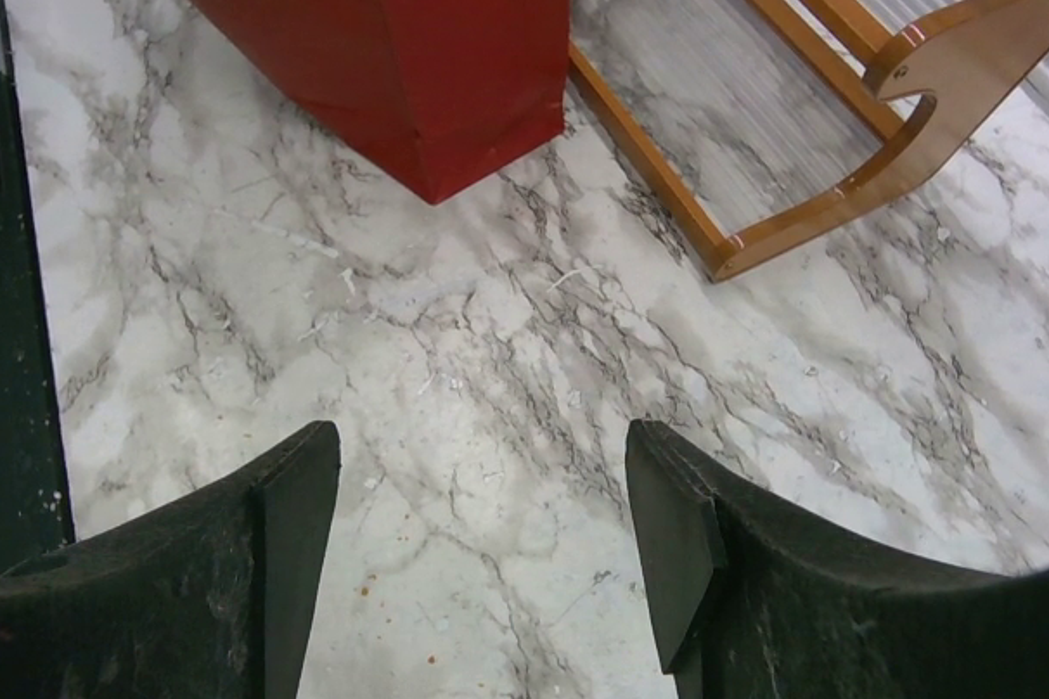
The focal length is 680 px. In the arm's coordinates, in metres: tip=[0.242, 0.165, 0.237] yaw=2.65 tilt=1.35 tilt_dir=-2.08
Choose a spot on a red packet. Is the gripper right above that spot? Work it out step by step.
Red packet: at (419, 42)
Going straight down, the gripper lands at: (475, 580)
Offset right in the picture ≈ -0.032 m
Offset up in the picture ≈ 0.251 m
Picture right, in the arm's axes = (cos(yaw), sin(yaw)) = (cos(2.65), sin(2.65)) = (-0.882, 0.472)
Picture up, in the arm's axes = (-sin(yaw), cos(yaw)) = (-0.472, -0.882)
Move = offset right × picture right + offset up × picture up = -0.032 × (-0.882, 0.472) + 0.251 × (-0.472, -0.882) = (-0.090, -0.236) m
Target = tip + move = (0.242, 0.165) + (-0.090, -0.236) = (0.152, -0.071) m
Distance to move = √((-0.090)² + (-0.236)²) = 0.253 m
Lined up (within 0.02 m)? 0.253 ≥ 0.02, so no
